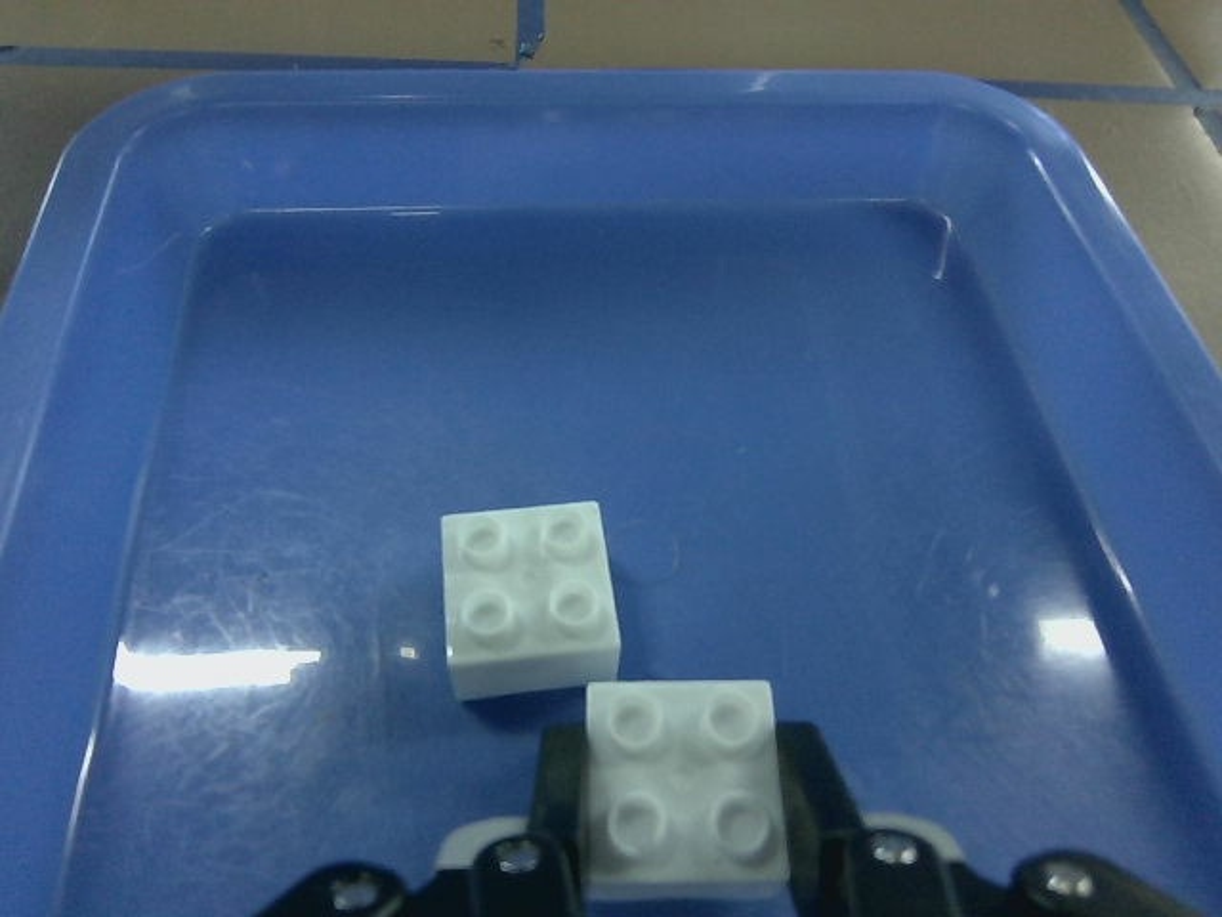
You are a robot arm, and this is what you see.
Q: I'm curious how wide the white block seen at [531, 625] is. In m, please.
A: Roughly 0.032m.
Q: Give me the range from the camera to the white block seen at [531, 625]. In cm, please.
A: Roughly 16.7cm.
